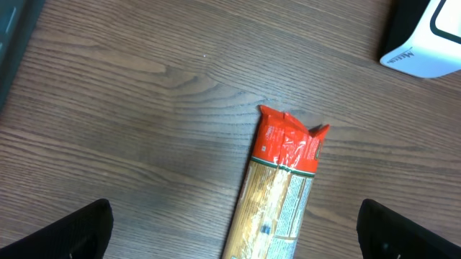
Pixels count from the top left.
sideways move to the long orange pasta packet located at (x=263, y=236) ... right 38 mm
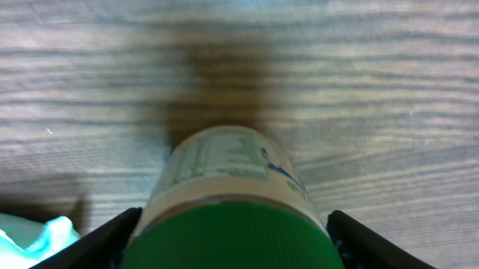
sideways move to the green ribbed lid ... right 3 mm
